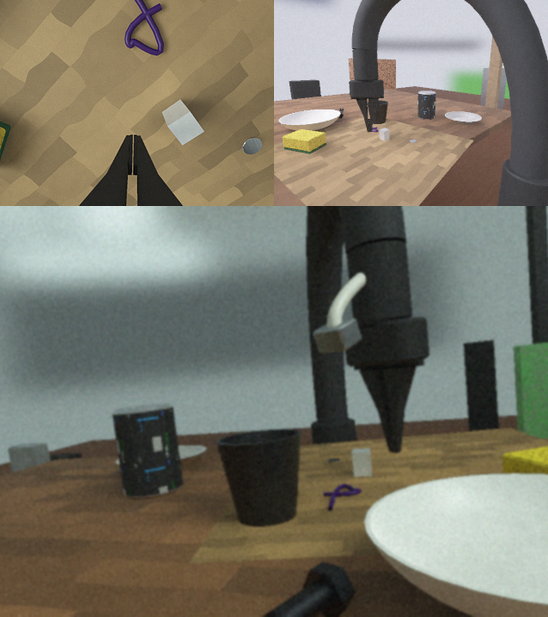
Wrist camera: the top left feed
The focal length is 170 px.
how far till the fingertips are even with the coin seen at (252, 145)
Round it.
1 inch.

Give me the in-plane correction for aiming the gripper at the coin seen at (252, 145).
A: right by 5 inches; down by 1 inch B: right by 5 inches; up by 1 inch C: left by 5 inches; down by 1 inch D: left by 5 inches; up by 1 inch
A

